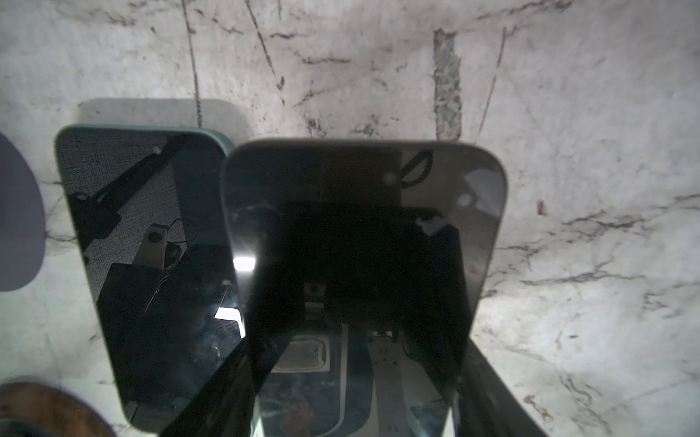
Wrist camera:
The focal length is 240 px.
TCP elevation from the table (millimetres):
19
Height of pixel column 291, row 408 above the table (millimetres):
31
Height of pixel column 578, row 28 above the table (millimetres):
0
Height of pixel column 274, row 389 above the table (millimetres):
32
